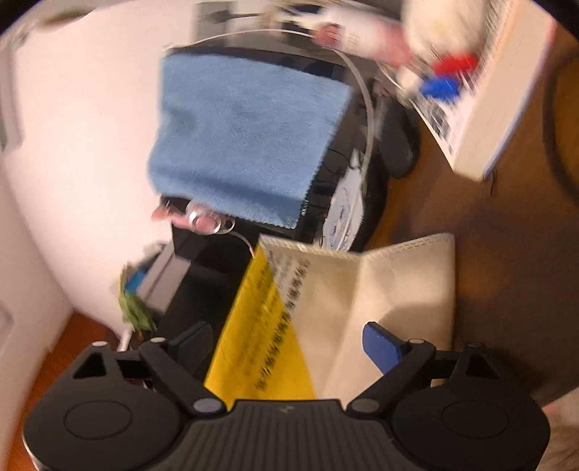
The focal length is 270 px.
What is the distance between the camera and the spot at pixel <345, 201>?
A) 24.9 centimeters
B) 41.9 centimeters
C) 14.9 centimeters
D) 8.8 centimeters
B) 41.9 centimeters
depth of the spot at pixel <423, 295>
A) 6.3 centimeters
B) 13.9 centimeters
B) 13.9 centimeters
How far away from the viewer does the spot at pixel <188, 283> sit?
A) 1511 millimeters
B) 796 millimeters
B) 796 millimeters
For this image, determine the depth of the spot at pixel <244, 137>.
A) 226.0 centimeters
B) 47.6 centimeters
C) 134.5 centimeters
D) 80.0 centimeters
B) 47.6 centimeters
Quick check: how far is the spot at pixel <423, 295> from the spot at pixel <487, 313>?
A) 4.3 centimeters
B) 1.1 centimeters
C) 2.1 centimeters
A) 4.3 centimeters
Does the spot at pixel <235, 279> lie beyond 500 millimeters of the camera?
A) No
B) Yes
B) Yes
